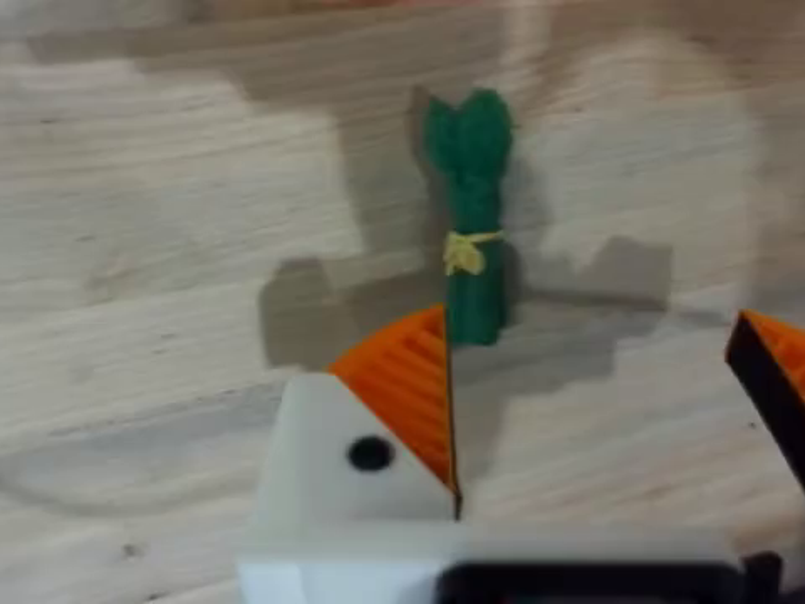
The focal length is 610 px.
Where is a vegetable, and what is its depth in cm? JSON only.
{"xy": [472, 208], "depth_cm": 23.3}
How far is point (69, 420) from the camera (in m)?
0.238
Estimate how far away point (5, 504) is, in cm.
24.2
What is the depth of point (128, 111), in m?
0.210
